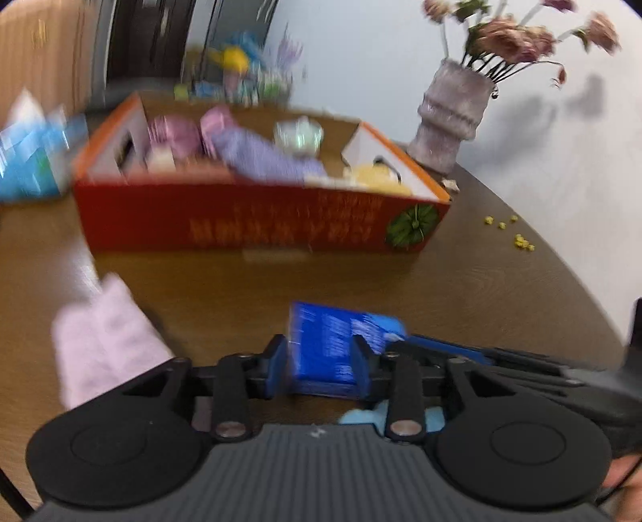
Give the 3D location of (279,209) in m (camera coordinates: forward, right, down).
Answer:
(0.221, -0.031, -0.044)

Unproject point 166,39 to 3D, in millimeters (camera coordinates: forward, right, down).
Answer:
(2909, -2187, -3239)

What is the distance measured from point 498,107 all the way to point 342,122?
0.520 metres

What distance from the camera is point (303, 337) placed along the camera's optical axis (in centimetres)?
16.1

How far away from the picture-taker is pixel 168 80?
3.378m

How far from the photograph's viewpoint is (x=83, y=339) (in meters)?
0.110

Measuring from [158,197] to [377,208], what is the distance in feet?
0.569

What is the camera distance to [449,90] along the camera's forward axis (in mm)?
476

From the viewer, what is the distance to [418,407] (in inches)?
2.68

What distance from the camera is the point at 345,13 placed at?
114.1cm

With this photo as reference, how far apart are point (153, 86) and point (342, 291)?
4.567 metres

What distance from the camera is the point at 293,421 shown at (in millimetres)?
153

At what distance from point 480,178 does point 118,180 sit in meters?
0.814

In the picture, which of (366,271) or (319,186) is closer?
(319,186)

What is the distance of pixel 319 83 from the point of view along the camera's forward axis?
57.04 inches

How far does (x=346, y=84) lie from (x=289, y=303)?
1360mm

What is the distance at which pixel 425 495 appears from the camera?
0.126 ft

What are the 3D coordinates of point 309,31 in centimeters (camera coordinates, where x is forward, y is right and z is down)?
(149.3, -7.3, -152.0)

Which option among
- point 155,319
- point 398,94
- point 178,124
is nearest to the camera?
point 155,319

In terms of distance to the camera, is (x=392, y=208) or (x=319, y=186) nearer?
(x=319, y=186)

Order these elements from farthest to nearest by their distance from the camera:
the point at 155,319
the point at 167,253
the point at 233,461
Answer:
the point at 167,253, the point at 155,319, the point at 233,461

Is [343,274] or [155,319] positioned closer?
[155,319]

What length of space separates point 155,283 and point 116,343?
86 millimetres
